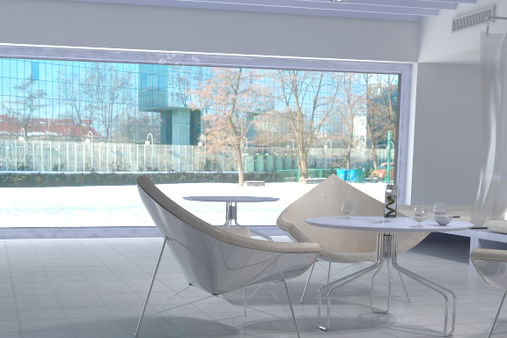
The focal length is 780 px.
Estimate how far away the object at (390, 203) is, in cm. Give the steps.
Endpoints: (391, 183), (390, 218)
Actual size ≈ 17.5 cm
Apparent size = sqrt((391 - 390)^2 + (218 - 183)^2) = 35 px
Depth = focal length * actual size / apparent size = 780 * 17.5 / 35 = 390.0 cm
